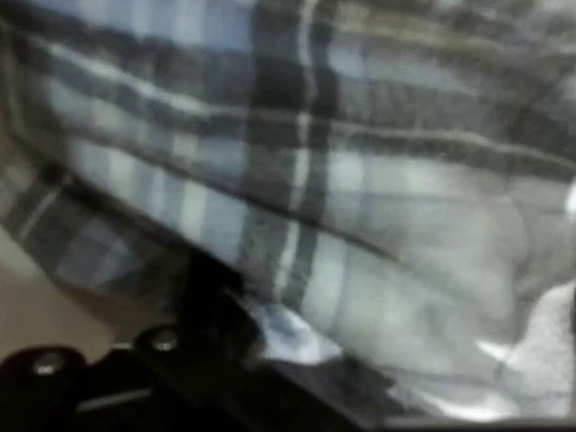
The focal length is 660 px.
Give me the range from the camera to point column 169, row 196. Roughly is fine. Around 5in.
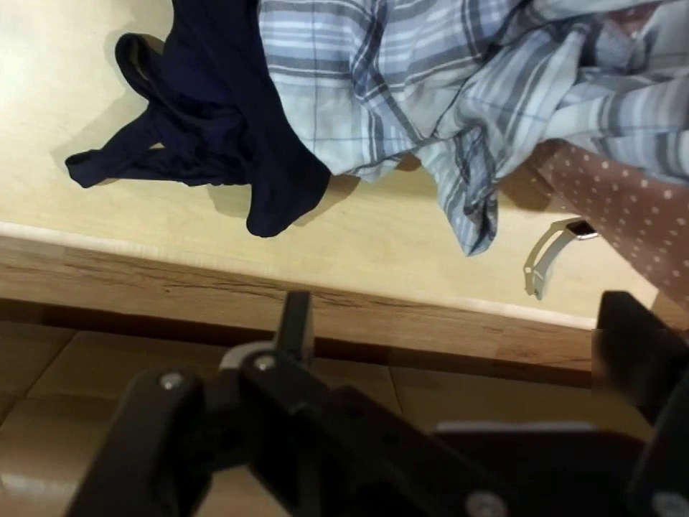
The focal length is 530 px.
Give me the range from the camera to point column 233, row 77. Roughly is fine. Around 16in.
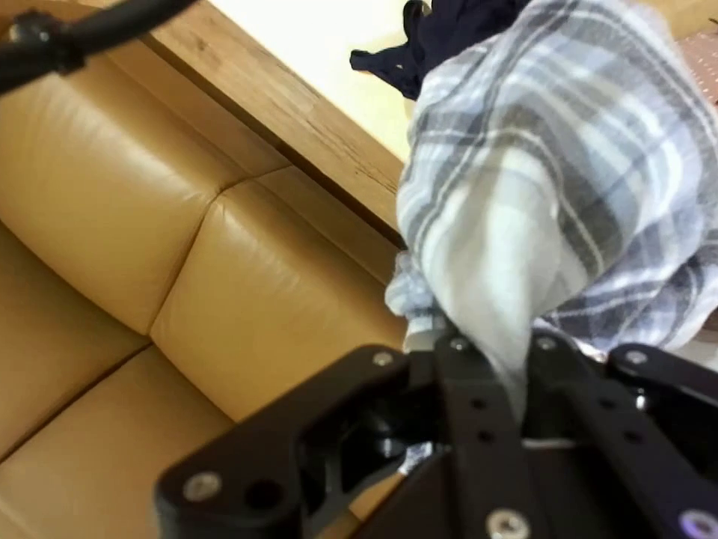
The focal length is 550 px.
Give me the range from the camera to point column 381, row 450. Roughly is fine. Around 5in.
